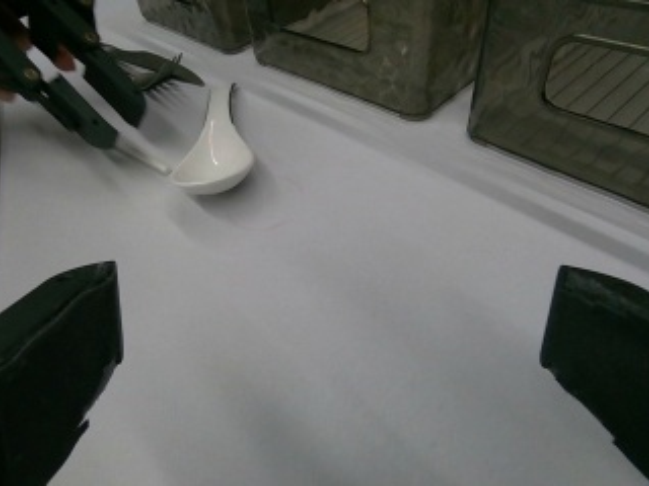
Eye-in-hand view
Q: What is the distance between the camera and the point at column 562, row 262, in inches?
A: 7.1 inches from the camera.
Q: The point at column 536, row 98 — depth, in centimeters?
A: The depth is 20.3 centimeters.
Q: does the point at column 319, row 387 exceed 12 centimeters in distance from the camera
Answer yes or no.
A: Yes
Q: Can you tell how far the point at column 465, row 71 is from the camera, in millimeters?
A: It's about 261 millimeters away.
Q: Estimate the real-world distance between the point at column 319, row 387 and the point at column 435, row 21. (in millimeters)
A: It's about 179 millimeters.
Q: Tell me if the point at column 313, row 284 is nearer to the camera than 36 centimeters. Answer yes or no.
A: Yes
